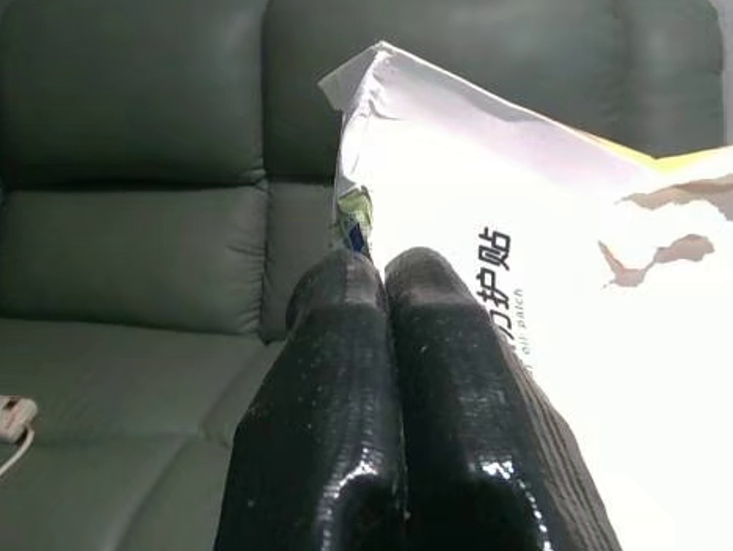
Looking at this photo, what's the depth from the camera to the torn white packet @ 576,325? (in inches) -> I'd say 5.0 in.
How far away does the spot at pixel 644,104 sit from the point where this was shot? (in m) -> Approximately 0.918 m.
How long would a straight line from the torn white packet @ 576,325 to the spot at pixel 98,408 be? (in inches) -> Estimated: 31.7 in.
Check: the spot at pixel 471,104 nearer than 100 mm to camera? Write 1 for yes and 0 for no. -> 0
